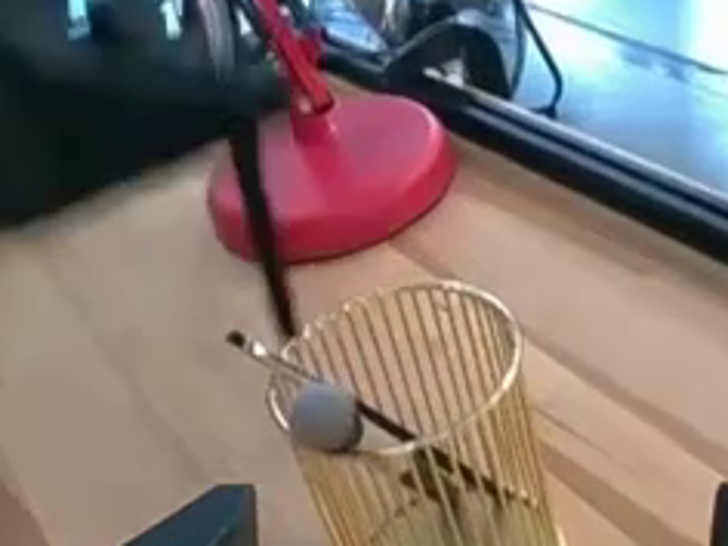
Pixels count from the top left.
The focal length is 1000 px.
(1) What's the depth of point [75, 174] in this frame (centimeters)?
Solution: around 27.7 centimeters
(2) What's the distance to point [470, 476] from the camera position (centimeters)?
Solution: around 28.7 centimeters
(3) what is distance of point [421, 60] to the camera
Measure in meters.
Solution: around 0.670 meters
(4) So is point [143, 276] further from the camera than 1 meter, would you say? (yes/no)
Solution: no
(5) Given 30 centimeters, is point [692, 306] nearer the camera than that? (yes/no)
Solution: no
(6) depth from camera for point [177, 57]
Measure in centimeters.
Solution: around 27.0 centimeters
